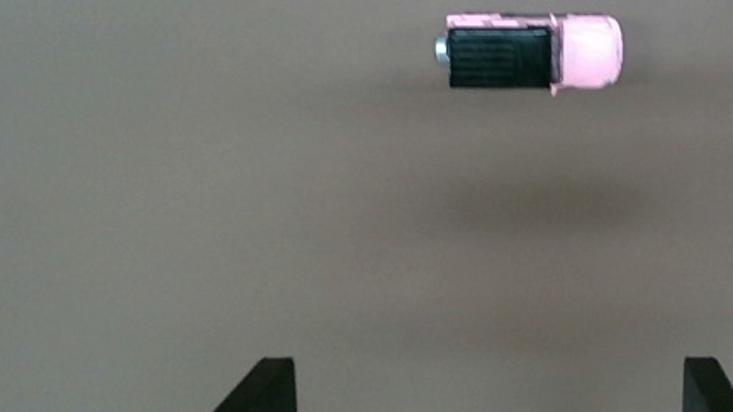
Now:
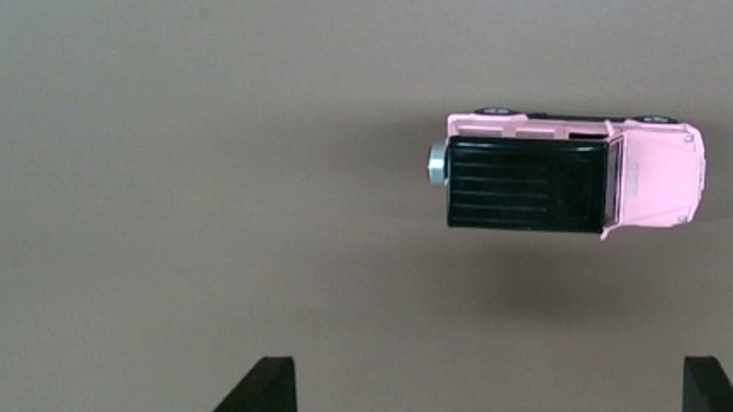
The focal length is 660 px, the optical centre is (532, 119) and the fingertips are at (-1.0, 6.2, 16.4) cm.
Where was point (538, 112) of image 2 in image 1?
[507, 12]
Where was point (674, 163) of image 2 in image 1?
[599, 42]
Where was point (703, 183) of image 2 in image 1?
[621, 57]
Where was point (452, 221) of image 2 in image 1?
[453, 84]
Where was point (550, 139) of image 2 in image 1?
[514, 28]
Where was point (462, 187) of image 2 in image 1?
[458, 61]
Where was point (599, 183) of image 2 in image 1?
[547, 55]
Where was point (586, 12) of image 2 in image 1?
out of view
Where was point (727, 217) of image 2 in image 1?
[642, 83]
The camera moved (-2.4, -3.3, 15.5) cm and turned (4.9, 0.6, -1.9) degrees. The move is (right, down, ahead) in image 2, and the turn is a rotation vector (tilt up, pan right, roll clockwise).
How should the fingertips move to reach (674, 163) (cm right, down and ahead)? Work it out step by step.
In image 1: (599, 42)
Lens distortion: small
Corrected for the turn = (599, 42) rotated by (-4.9, -0.6, 1.9) degrees = (593, 101)
Disparity in x = 593 - 674 = -81 px
Pixels from centre = 593 - 532 = 61 px
Depth = (focal length * move right - pixels from centre * move ahead) / disparity = (660 * (-2.4) - 61 * 15.5) / (-81) = (-1584 - 945.5) / (-81) = -2529.5 / (-81) = 31.2 cm
Right of the camera = (x - centre x) * depth / focal length = (674 - 532) * 31.2 / 660 = 6.7 cm
Down from the camera = (y - centre y) * depth / focal length = (163 - 119) * 31.2 / 660 = 2.1 cm
From the fingertips = (right, down, depth) - fingertips = (6.7, 2.1, 31.2) - (-1.0, 6.2, 16.4) = (7.7, -4.1, 14.8) cm
Between the fingers? no
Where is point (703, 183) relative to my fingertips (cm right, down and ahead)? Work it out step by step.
In image 1: (621, 57)
Lens distortion: small
Corrected for the turn = (621, 57) rotated by (-4.9, -0.6, 1.9) degrees = (615, 117)
Disparity in x = 615 - 703 = -88 px
Pixels from centre = 615 - 532 = 83 px
Depth = (focal length * move right - pixels from centre * move ahead) / disparity = (660 * (-2.4) - 83 * 15.5) / (-88) = (-1584 - 1286.5) / (-88) = -2870.5 / (-88) = 32.6 cm
Right of the camera = (x - centre x) * depth / focal length = (703 - 532) * 32.6 / 660 = 8.4 cm
Down from the camera = (y - centre y) * depth / focal length = (183 - 119) * 32.6 / 660 = 3.2 cm
From the fingertips = (right, down, depth) - fingertips = (8.4, 3.2, 32.6) - (-1.0, 6.2, 16.4) = (9.4, -3.0, 16.2) cm
Between the fingers? no
